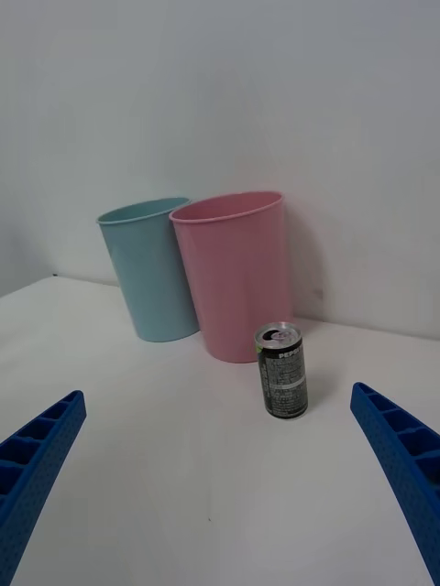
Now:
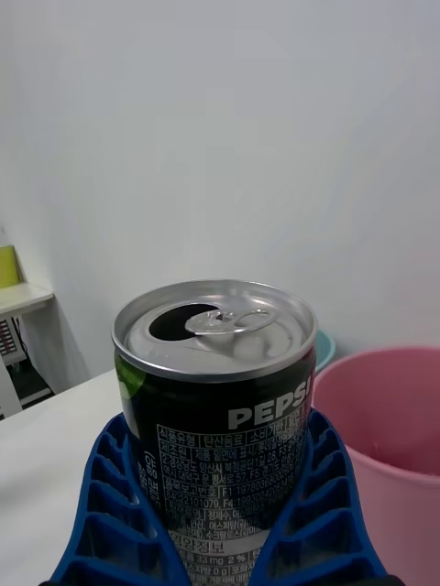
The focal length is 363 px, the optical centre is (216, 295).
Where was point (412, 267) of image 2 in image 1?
[228, 146]
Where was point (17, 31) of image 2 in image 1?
out of view
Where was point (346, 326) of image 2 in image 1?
[200, 193]
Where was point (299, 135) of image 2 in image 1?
[160, 64]
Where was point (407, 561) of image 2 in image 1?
[215, 274]
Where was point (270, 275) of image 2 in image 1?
[152, 167]
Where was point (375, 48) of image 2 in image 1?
[195, 10]
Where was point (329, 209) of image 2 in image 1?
[182, 114]
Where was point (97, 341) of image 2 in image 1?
[13, 267]
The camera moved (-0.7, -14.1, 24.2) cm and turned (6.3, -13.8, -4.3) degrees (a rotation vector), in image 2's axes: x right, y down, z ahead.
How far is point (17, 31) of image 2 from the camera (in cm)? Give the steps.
In image 1: out of view, so can't triangulate
Depth by eye ~ 90.4 cm
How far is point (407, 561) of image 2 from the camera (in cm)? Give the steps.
In image 1: (215, 274)
Lens distortion: too large to triangulate
Depth by eye ~ 22.6 cm
